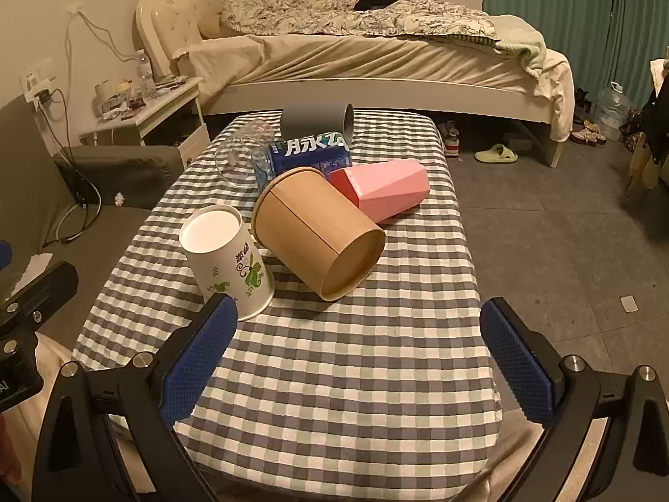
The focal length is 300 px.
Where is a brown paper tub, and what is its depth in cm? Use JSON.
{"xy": [304, 219], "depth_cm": 22.5}
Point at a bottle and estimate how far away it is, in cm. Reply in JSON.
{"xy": [143, 64], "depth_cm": 81.6}
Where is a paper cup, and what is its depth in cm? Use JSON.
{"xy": [225, 259], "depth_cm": 20.2}
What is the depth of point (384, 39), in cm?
112.6
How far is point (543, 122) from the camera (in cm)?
124.9
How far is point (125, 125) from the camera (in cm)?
77.3
